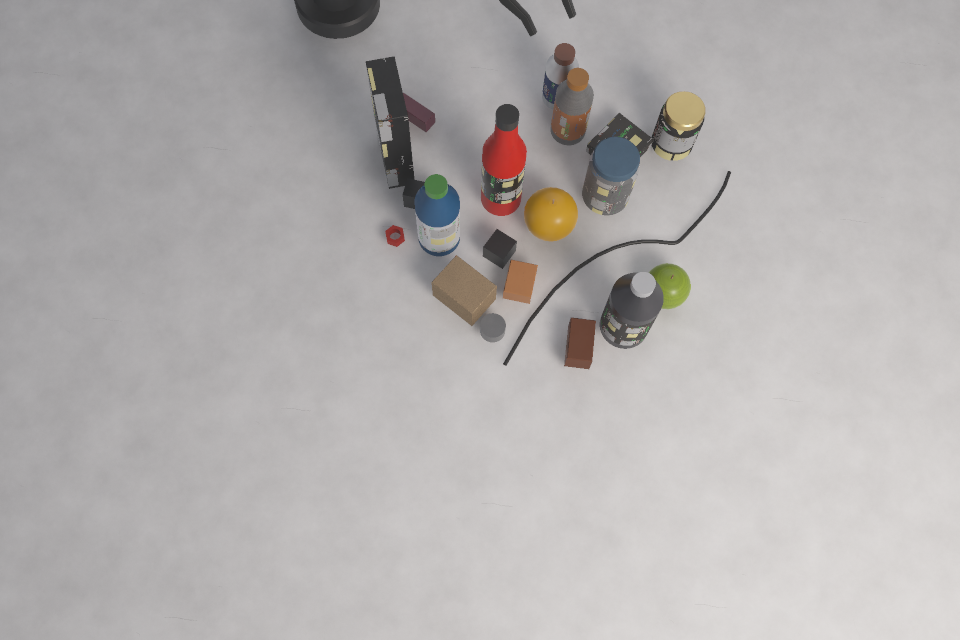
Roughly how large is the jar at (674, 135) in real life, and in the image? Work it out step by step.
Physical size ≈ 10.6 cm
Edge pixels: (665, 158), (691, 93)
Apparent size = √((691 − 665)² + (158 − 93)²) = 70 px
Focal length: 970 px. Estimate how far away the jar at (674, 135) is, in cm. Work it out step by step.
Depth = focal length × physical size ÷ apparent size = 970 × 10.6 ÷ 70 = 146.9 cm
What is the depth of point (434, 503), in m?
1.28
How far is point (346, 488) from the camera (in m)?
1.29
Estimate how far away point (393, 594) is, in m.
1.24
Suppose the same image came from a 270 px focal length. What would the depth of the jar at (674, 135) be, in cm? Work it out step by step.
Depth = focal length × physical size ÷ apparent size = 270 × 10.6 ÷ 70 = 40.9 cm
